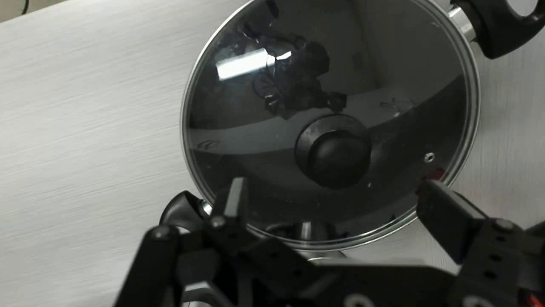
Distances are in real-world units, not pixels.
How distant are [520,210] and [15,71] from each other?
0.66 meters

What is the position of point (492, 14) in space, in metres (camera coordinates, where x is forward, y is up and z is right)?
(0.226, 0.101, 0.158)

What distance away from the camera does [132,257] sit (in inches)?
18.05

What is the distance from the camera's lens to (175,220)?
0.30 metres

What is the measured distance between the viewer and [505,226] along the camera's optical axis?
0.11 meters

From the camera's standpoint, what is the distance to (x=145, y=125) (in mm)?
370

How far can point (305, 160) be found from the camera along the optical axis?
0.770ft

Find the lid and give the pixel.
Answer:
(255, 140)

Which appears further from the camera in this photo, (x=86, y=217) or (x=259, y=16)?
(x=86, y=217)

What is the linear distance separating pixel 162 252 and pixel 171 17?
0.950 feet

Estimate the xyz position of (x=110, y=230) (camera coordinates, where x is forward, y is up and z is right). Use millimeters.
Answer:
(435, -105, -227)

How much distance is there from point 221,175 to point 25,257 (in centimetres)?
38.0

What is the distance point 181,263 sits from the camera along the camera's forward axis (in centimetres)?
10.0

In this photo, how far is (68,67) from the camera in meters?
0.34

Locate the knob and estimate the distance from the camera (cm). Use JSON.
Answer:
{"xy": [338, 160], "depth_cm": 22.5}

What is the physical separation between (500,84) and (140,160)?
1.439 feet

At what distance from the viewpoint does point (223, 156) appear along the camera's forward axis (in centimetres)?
28.0

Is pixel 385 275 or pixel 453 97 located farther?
pixel 453 97

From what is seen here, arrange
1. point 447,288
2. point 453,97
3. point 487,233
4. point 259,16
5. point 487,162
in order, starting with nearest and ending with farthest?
point 447,288 < point 487,233 < point 259,16 < point 453,97 < point 487,162
